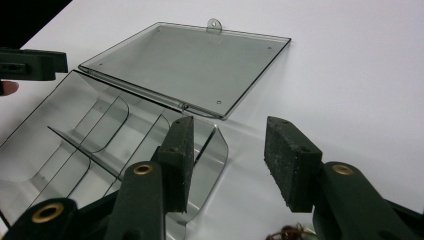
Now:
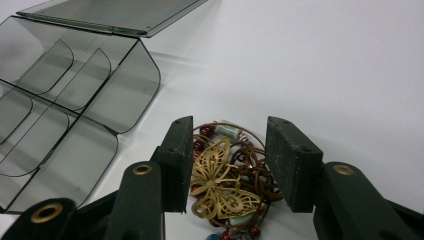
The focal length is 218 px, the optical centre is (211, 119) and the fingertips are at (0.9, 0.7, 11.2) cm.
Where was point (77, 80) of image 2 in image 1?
[136, 142]
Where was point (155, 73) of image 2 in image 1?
[224, 148]
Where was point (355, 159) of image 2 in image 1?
out of view
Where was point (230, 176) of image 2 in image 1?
out of view
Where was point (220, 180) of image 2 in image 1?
out of view
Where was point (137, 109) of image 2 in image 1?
[205, 191]
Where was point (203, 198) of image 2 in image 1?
out of view
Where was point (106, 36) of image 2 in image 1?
[175, 112]
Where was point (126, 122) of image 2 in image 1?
[195, 208]
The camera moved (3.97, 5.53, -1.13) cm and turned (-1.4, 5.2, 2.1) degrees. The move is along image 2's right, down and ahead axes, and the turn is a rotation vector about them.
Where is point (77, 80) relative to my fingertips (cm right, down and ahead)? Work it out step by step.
Same point in image 1: (136, 142)
Lens distortion: small
Corrected for the turn = (136, 142) rotated by (1.4, -5.2, -2.1) degrees = (114, 141)
Disparity in y = 141 - 80 = 61 px
Pixels from centre = 141 - 119 = 22 px
Depth = (focal length * move down - pixels from centre * move ahead) / disparity = (218 * 5.53 - 22 * (-1.13)) / 61 = (1205.54 - (-24.86)) / 61 = 1230.4 / 61 = 20.2 cm
Right of the camera = (x - centre x) * depth / focal length = (77 - 211) * 20.2 / 218 = -12.4 cm
Down from the camera = (y - centre y) * depth / focal length = (80 - 119) * 20.2 / 218 = -3.6 cm
From the fingertips = (right, down, depth) - fingertips = (-12.4, -3.6, 20.2) - (0.9, 0.7, 11.2) = (-13.3, -4.3, 9.0) cm
Between the fingers? no
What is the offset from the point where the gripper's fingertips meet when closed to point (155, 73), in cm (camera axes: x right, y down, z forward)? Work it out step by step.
Same point in image 1: (224, 148)
Lens distortion: small
Corrected for the turn = (224, 148) rotated by (1.4, -5.2, -2.1) degrees = (205, 142)
Disparity in y = 142 - 73 = 69 px
Pixels from centre = 142 - 119 = 23 px
Depth = (focal length * move down - pixels from centre * move ahead) / disparity = (218 * 5.53 - 23 * (-1.13)) / 69 = (1205.54 - (-25.99)) / 69 = 1231.53 / 69 = 17.8 cm
Right of the camera = (x - centre x) * depth / focal length = (155 - 211) * 17.8 / 218 = -4.6 cm
Down from the camera = (y - centre y) * depth / focal length = (73 - 119) * 17.8 / 218 = -3.8 cm
From the fingertips = (right, down, depth) - fingertips = (-4.6, -3.8, 17.8) - (0.9, 0.7, 11.2) = (-5.5, -4.5, 6.6) cm
Between the fingers? no
